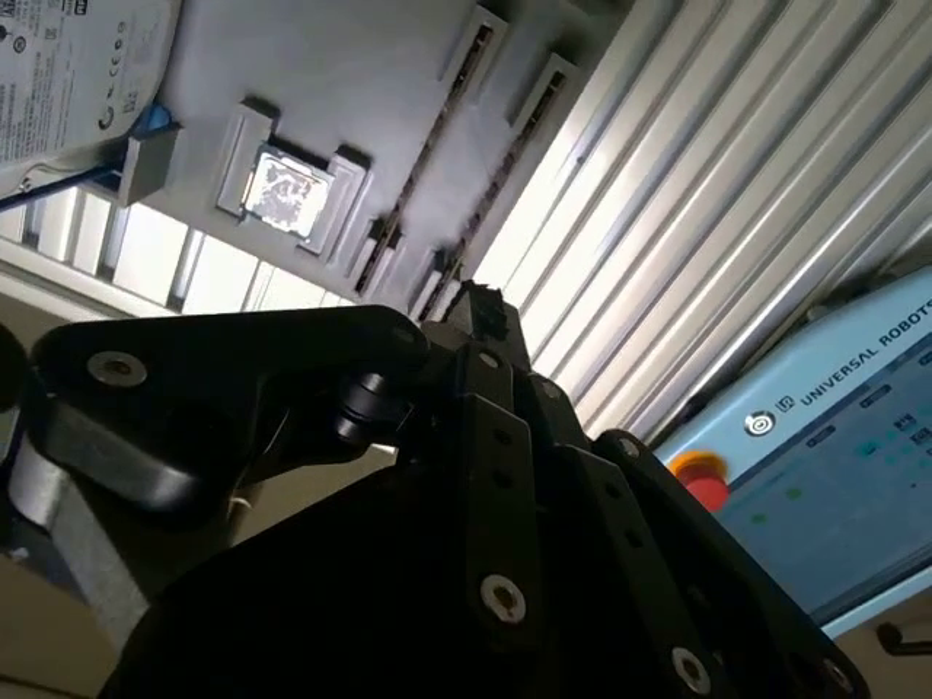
Based on the photo, is the square CPU chip too wide to grip with fingers that open to 0.018 m? Return a boolean.
true
Direction check: does moving the square CPU chip to the white label mean going left or right in the image?
left
On the screen, to get to the square CPU chip, which vertical direction does the white label need to take?
down
